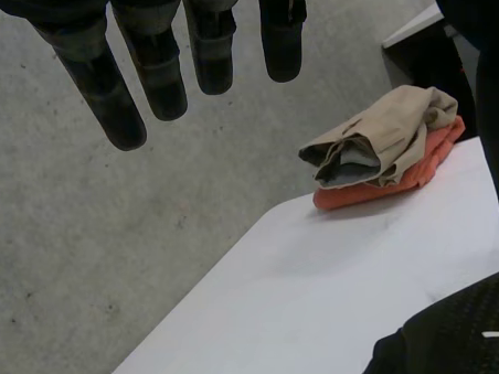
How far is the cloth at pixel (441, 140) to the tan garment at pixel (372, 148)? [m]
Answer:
Approximately 0.153 m.
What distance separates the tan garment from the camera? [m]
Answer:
About 0.577 m.
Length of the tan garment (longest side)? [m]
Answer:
Somewhere around 0.244 m.
